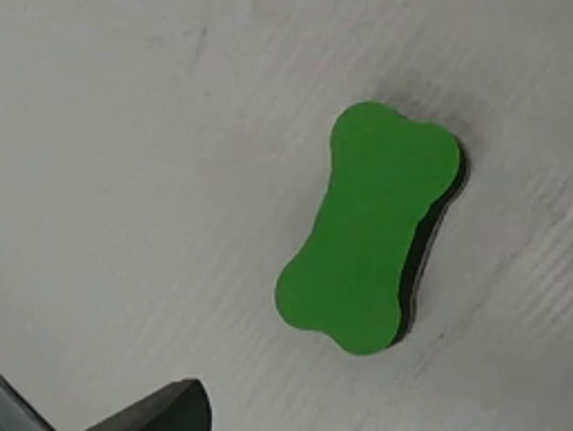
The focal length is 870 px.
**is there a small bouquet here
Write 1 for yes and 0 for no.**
0

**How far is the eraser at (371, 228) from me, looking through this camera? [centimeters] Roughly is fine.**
26 cm.

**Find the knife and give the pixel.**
No knife in this image.

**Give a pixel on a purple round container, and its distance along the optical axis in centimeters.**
Purple round container not found.

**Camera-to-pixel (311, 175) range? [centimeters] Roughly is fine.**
29 cm.

